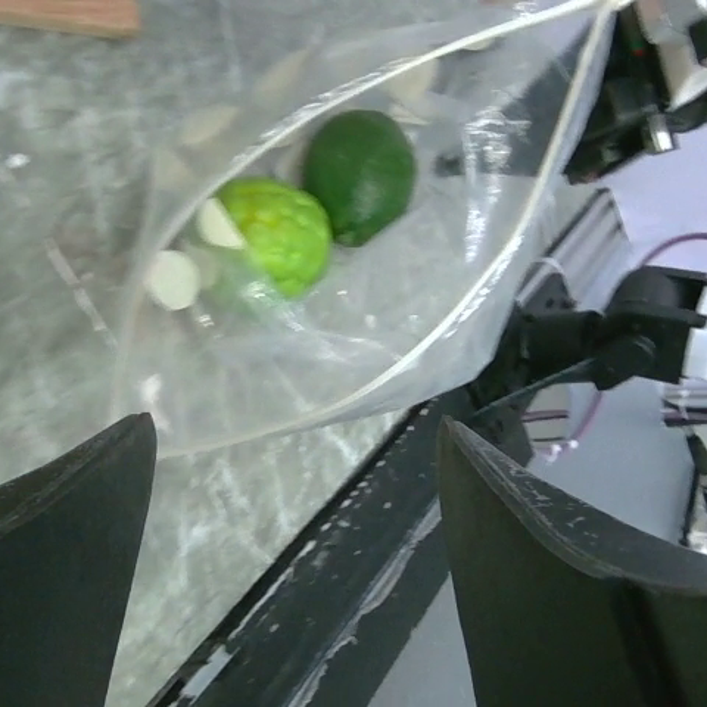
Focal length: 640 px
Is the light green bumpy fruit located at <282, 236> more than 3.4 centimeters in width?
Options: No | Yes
Yes
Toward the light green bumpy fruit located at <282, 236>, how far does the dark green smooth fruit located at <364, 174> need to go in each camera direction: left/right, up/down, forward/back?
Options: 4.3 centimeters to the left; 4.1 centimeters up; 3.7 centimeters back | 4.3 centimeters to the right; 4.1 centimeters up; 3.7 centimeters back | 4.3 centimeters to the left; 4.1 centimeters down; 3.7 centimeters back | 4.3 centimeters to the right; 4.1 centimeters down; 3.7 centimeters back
4.3 centimeters to the left; 4.1 centimeters down; 3.7 centimeters back
